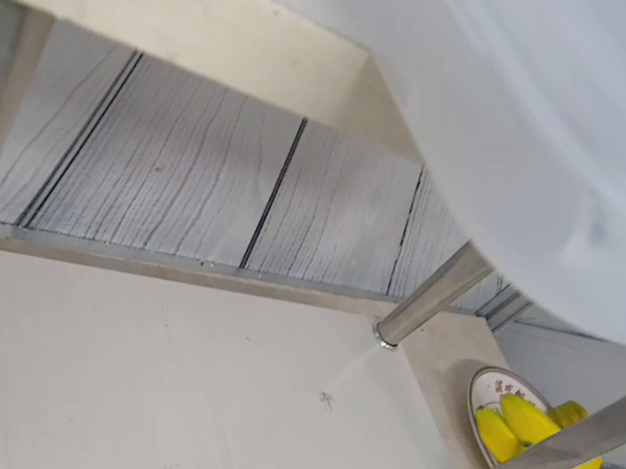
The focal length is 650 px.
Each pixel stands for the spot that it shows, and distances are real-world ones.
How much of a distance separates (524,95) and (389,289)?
0.740 m

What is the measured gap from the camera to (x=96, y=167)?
0.516 m

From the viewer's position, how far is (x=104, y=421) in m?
0.364

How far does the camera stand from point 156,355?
1.387ft

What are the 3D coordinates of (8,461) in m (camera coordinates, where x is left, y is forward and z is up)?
(0.160, 0.309, -0.112)

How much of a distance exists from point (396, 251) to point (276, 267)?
152mm

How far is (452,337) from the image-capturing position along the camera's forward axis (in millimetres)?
843

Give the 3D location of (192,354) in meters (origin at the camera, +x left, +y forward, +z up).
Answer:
(0.085, 0.446, -0.080)

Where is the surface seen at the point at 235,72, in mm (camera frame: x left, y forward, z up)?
(14, 114, 24)

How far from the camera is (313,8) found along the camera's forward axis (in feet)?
0.388

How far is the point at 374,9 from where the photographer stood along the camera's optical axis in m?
0.127

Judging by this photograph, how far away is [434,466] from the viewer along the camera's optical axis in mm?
550

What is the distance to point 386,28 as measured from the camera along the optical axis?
0.124 meters

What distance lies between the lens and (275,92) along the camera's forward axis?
0.396 ft
